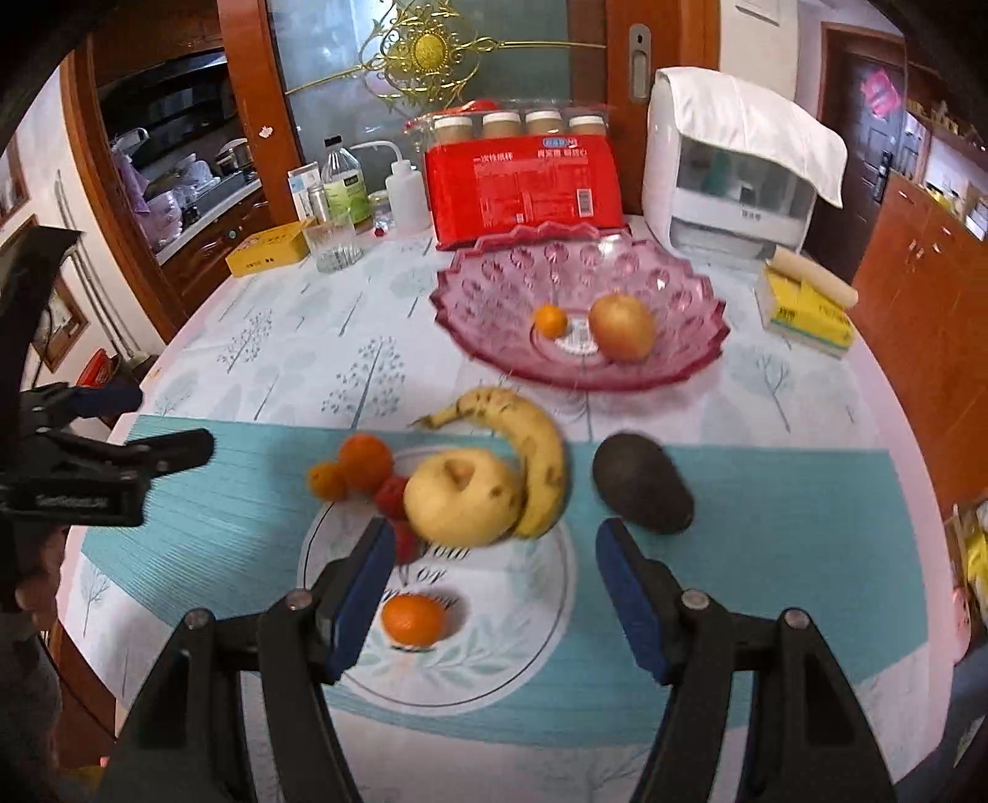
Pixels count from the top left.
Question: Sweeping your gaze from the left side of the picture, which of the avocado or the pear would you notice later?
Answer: the avocado

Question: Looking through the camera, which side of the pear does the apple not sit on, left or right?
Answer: left

